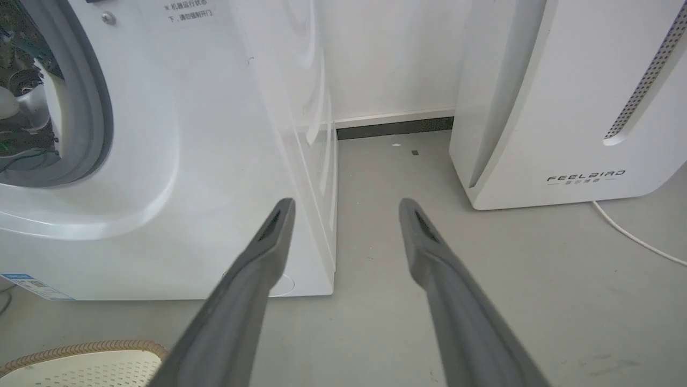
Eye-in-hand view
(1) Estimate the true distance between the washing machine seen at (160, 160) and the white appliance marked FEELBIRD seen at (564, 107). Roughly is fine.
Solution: Best guess: 21 inches.
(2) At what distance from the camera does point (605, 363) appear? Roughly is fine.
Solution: Roughly 14 inches from the viewpoint.
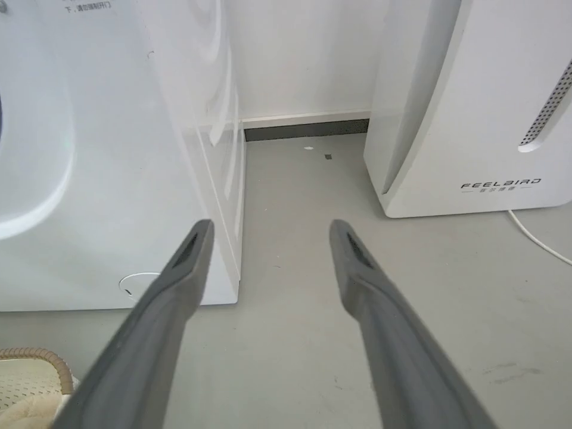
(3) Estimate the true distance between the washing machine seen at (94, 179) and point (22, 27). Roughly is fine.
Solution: Best guess: 5 inches.
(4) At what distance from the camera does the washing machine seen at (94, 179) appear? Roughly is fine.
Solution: Roughly 11 inches from the viewpoint.
